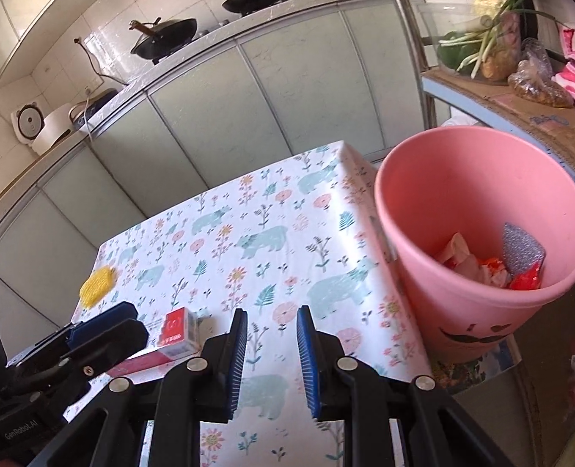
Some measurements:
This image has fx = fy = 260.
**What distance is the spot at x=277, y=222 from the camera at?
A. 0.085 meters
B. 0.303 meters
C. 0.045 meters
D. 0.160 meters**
B. 0.303 meters

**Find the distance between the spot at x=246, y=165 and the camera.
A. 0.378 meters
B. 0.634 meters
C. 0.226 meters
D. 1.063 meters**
D. 1.063 meters

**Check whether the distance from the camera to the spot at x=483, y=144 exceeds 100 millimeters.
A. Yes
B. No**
A. Yes

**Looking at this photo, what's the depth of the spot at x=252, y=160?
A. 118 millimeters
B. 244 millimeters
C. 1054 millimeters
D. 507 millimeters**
C. 1054 millimeters

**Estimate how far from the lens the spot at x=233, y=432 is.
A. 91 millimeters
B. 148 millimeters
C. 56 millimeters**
B. 148 millimeters

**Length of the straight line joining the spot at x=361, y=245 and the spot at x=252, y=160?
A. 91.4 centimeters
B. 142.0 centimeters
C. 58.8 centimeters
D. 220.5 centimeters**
A. 91.4 centimeters

